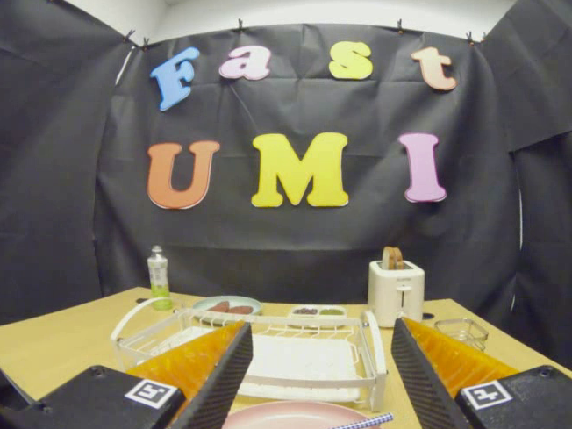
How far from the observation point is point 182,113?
108.8 centimetres

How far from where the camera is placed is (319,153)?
101.2cm

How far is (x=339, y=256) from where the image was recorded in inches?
37.75

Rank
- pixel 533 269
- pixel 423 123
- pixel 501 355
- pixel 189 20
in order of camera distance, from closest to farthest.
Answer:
pixel 501 355
pixel 533 269
pixel 423 123
pixel 189 20

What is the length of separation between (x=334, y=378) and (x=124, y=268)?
1.01 meters

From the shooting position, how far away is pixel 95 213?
105.6cm

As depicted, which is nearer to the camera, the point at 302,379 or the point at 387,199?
the point at 302,379

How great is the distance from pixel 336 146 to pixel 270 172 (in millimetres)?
267

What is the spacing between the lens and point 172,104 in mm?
1094

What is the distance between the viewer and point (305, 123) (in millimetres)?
1032

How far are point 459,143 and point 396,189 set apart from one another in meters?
0.36

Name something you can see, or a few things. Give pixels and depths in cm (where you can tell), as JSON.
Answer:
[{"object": "glass bowl", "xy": [461, 331]}, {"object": "blue dish", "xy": [226, 305], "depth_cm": 79.4}, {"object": "small tray", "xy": [318, 313]}, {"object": "white toaster", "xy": [396, 290], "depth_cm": 61.3}, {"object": "white dish rack", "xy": [306, 361], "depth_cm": 45.8}, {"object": "soap bottle", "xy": [159, 276], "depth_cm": 72.4}]

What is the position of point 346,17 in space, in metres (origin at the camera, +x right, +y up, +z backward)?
(0.262, 1.177, -1.086)

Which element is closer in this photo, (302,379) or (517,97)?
(302,379)

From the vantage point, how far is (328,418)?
248mm

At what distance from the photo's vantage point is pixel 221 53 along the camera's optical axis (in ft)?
3.63

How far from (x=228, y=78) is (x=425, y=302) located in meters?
1.27

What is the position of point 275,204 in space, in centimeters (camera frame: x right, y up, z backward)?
(-3.7, 3.9, -101.0)
